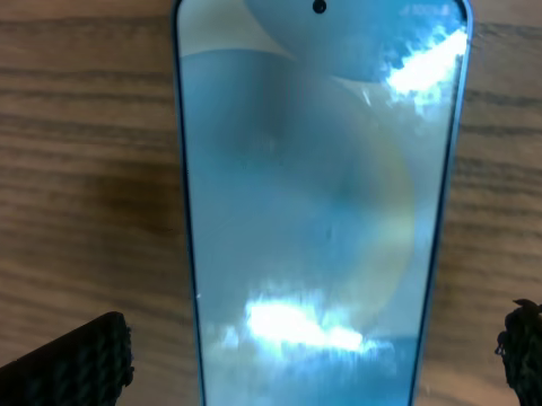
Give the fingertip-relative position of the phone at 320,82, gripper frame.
Right 0.4 centimetres, up 5.8 centimetres and forward 3.4 centimetres.

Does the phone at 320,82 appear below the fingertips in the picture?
No.

